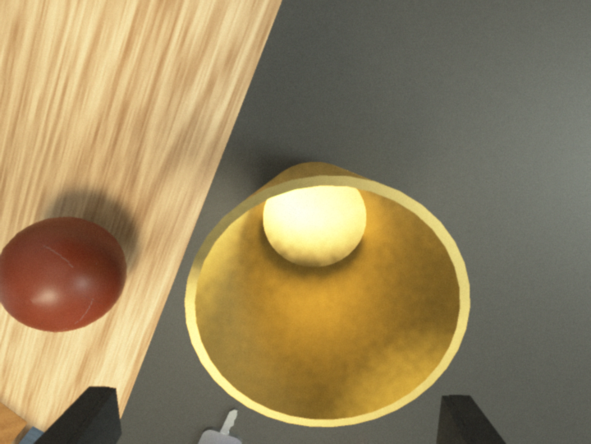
From where the camera stands, is the key @ (222, 433) or the surface at (278, 141) closer? Use a full sentence. Of the key @ (222, 433) and the surface at (278, 141), the one in front from the camera's view is the surface at (278, 141).
what depth is the cup @ (327, 298) at
Tell me briefly. The scene depth at the cup @ (327, 298) is 19.6 centimetres.
How far apart are the surface at (106, 434) and the ball @ (61, 274) in real space, point to point? Use a full sentence. Measured point to point, the surface at (106, 434) and the ball @ (61, 274) are 10.3 centimetres apart.
How far is the ball @ (61, 274) from where the picture was taken? Tell me briefly. The camera is separated from the ball @ (61, 274) by 17.3 centimetres.
Has the surface at (106, 434) got more than 18 centimetres of space between it and the camera? Answer yes or no. no
